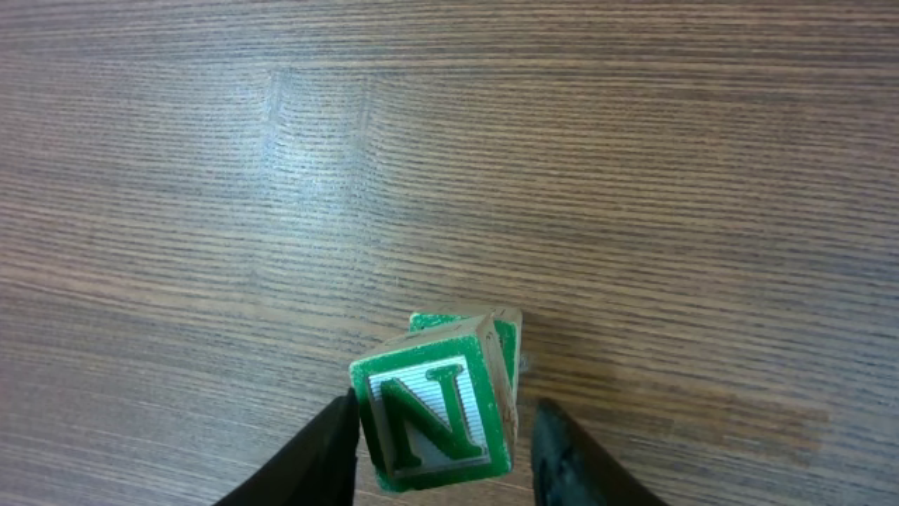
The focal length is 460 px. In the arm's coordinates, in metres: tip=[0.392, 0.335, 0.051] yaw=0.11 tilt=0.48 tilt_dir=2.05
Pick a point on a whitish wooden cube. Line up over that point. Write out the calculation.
Whitish wooden cube: at (438, 415)
Spot straight below the gripper: (444, 418)
Offset right in the image ~ 0.000 m
Offset up in the image ~ 0.002 m
Image right, in the arm's axes = (cos(yaw), sin(yaw)) = (cos(0.11), sin(0.11)) = (0.994, 0.110)
Image up, in the arm's axes = (-sin(yaw), cos(yaw)) = (-0.110, 0.994)
Move = offset right * image right + offset up * image up = 0.000 * (0.994, 0.110) + 0.002 * (-0.110, 0.994) = (0.000, 0.002) m
Goal = tip + move = (0.392, 0.335) + (0.000, 0.002) = (0.392, 0.337) m
Length of the move = sqrt(0.000**2 + 0.002**2) = 0.002 m
Lined up before moving (within 0.02 m)? 0.002 < 0.02, so yes
